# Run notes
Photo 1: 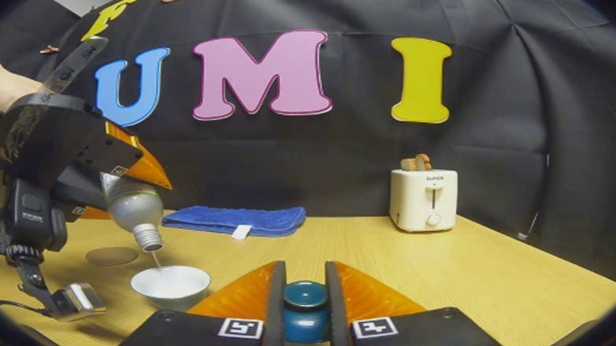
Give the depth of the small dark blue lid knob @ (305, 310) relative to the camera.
9.8 centimeters
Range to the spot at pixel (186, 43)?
58.9 centimeters
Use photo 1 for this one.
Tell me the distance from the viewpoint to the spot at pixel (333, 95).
59.9 centimeters
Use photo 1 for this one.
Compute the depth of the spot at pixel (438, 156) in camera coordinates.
60.2 centimeters
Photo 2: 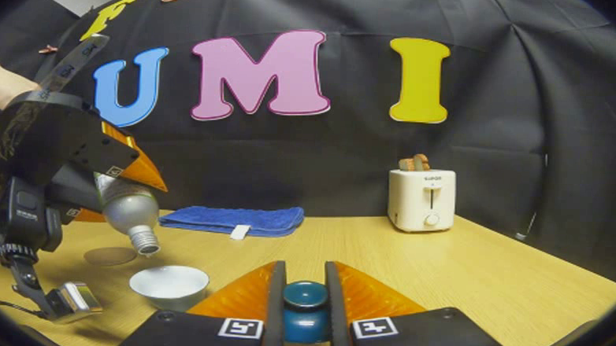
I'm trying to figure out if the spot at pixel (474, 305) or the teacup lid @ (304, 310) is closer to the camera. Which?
The teacup lid @ (304, 310)
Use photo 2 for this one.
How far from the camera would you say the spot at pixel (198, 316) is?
6.9 centimeters
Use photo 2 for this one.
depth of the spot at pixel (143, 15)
57.7 centimeters
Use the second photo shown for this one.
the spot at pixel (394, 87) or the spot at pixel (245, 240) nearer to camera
The spot at pixel (245, 240)
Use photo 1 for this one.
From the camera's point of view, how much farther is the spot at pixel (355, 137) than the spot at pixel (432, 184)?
18.4 centimeters
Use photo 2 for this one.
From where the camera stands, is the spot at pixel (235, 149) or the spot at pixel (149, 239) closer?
The spot at pixel (149, 239)
